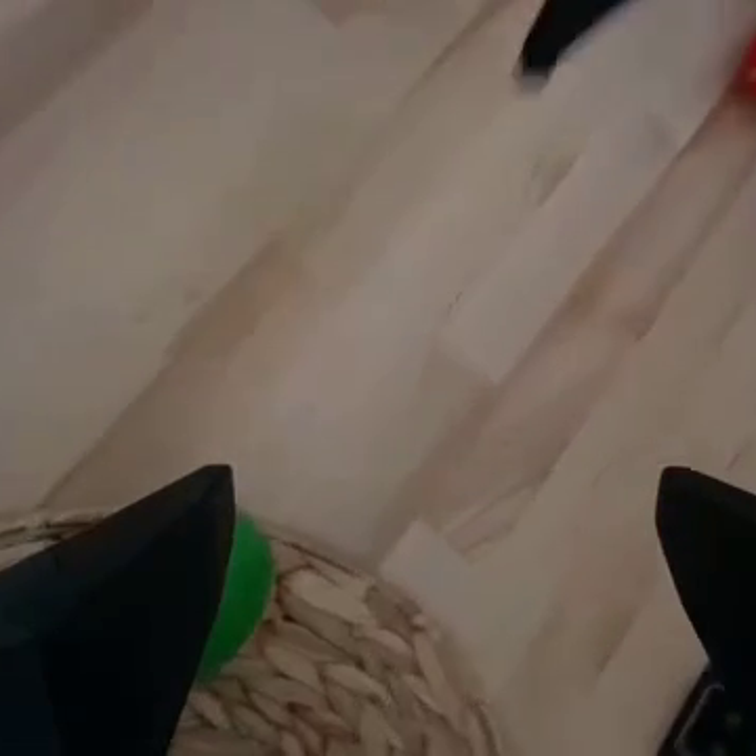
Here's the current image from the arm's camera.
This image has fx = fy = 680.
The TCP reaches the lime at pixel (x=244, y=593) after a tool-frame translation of 64 millimetres left, 99 millimetres down and 108 millimetres forward.
